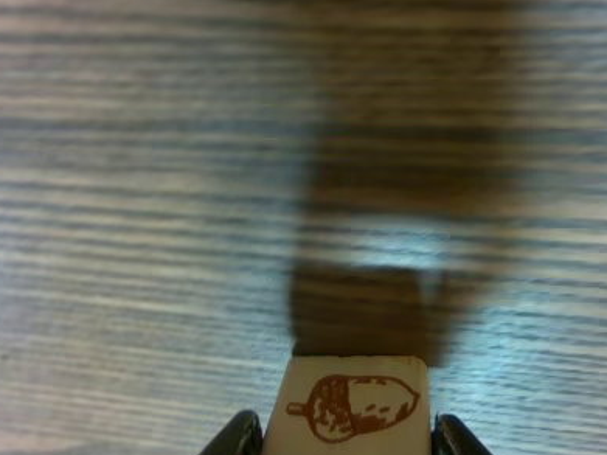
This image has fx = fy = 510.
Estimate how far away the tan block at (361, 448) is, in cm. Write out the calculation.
Actual span: about 2.8 cm
Opposite edges: (264, 448), (429, 448)
Span in the image = 429 - 264 = 165 px
Depth = focal length * actual span / span in the image = 510 * 2.8 / 165 = 8.7 cm
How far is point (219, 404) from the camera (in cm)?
12.4
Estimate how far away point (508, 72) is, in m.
0.077
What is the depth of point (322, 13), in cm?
7.7
